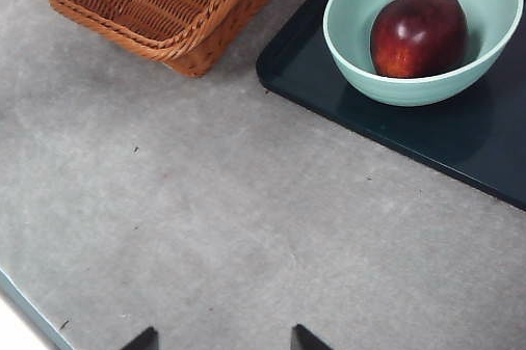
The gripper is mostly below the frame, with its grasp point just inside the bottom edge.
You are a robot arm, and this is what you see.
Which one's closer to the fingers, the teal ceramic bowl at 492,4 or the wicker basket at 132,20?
the teal ceramic bowl

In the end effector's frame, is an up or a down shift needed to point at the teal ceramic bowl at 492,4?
up

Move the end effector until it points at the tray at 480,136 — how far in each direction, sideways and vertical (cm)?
right: 17.2cm; up: 1.6cm

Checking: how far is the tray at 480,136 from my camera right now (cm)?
31.6cm

